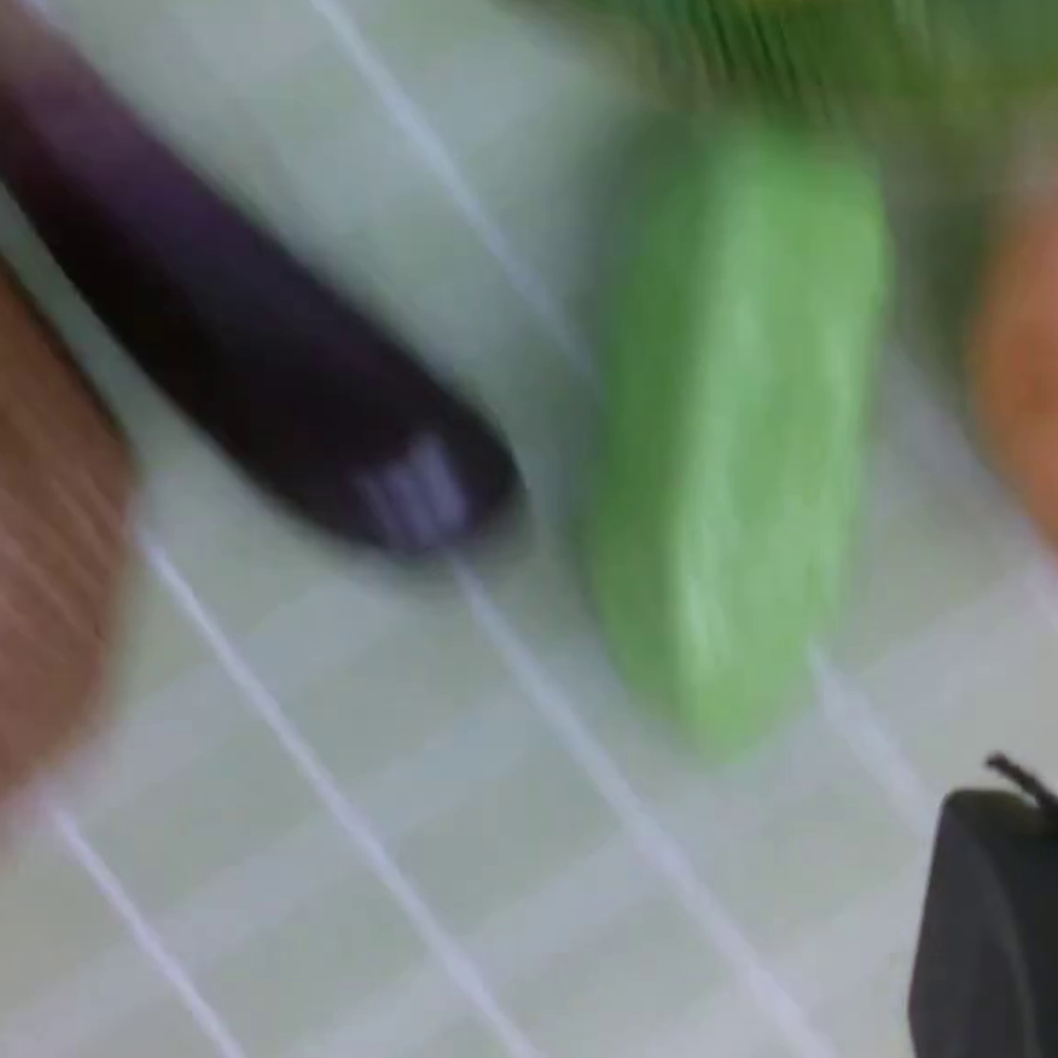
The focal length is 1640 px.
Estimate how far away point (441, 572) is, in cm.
32.6
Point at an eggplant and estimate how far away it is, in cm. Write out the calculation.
Position in the image: (294, 380)
Endpoints: (133, 357), (257, 220)
Size in the image = √((257 − 133)² + (357 − 220)²) = 185 px
Physical size ≈ 3.5 cm
Depth = focal length × physical size / size in the image = 1640 × 3.5 / 185 = 31.0 cm
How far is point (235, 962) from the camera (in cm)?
32.1
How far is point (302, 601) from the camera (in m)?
0.326
